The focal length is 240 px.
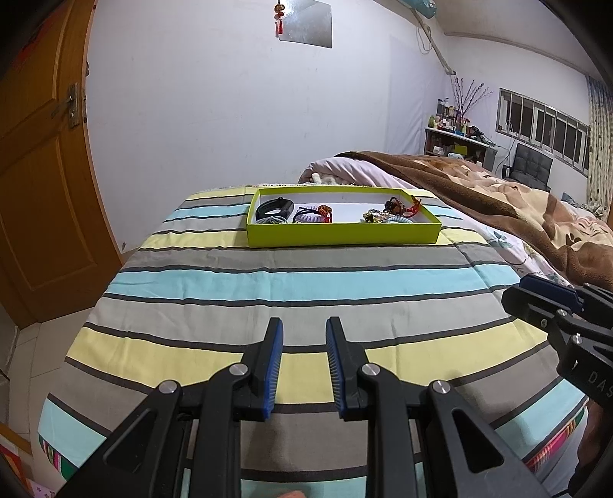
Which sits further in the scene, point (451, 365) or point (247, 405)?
point (451, 365)

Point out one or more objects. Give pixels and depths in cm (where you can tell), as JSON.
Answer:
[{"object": "striped cover", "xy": [290, 279], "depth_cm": 25.4}, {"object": "lime green shallow tray", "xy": [344, 235], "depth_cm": 29.9}, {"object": "black band", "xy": [274, 207]}]

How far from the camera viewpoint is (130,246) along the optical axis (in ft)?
3.607

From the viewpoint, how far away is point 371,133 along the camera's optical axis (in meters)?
1.610

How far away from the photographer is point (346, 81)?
1.249 metres

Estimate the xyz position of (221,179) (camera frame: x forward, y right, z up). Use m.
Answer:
(1.234, -0.466, 0.478)

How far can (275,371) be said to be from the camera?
84mm

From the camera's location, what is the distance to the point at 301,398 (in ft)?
0.482

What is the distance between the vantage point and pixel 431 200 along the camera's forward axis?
0.460 metres

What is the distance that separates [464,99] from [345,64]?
5.297 feet

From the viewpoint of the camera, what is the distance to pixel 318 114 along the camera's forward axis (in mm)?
1308

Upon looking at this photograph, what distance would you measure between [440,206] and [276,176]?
1.151 meters

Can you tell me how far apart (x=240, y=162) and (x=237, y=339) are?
1.267 metres

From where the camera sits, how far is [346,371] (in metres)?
0.074

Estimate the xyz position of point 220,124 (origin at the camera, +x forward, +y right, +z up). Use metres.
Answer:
(1.052, -0.446, 0.748)

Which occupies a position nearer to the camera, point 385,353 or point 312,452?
point 312,452

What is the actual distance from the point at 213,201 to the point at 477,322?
1.587ft

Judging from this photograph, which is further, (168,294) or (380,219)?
(380,219)
